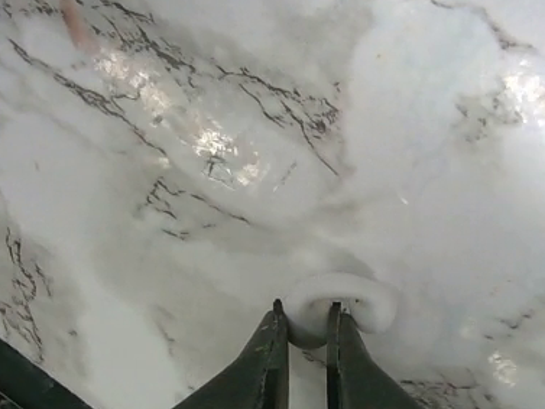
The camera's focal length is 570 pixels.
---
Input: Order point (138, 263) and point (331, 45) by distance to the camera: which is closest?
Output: Point (331, 45).
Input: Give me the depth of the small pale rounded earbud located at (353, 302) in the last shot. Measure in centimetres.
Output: About 15.5 cm.
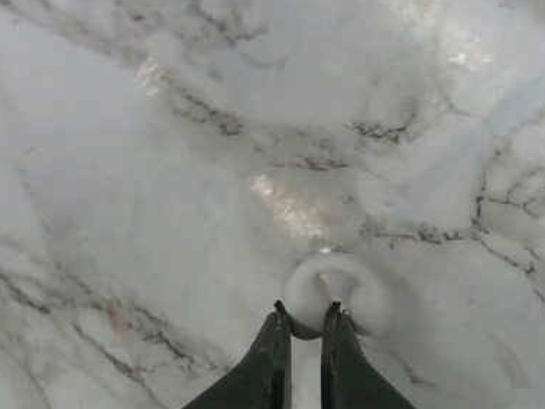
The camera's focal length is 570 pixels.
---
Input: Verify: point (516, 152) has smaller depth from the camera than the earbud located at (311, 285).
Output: Yep.
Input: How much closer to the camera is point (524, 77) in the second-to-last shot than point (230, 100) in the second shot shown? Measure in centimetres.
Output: 4.9 cm.
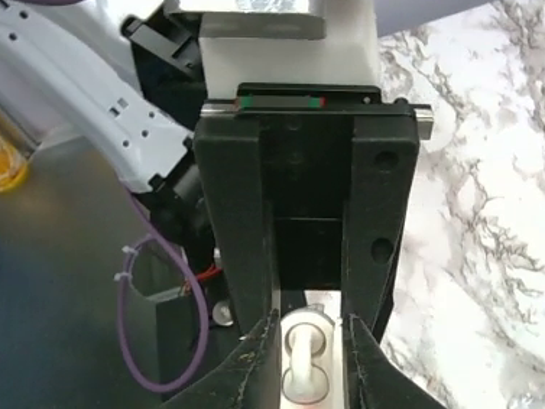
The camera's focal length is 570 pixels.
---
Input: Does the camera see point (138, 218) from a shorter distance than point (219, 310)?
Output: Nope.
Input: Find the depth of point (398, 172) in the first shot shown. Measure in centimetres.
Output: About 14.5 cm.
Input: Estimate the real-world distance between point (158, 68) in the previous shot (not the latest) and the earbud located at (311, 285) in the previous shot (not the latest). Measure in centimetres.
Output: About 8.5 cm.
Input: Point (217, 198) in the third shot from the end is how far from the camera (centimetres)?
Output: About 15.6 cm.
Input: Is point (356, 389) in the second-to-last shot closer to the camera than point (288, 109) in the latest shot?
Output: Yep.
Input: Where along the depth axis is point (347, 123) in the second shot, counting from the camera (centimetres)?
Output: About 17.2 cm.
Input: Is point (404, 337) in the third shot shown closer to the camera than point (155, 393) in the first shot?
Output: Nope.
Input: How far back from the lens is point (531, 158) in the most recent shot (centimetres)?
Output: About 59.1 cm.
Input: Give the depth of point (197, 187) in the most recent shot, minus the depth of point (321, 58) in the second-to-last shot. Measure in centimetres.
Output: 34.3 cm.
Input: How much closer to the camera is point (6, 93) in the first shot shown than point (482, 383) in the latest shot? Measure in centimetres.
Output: 30.9 cm.
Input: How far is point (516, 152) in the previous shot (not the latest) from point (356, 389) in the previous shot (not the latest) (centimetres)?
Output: About 9.7 cm.
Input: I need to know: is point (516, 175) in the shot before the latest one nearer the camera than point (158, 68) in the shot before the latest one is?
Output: Yep.
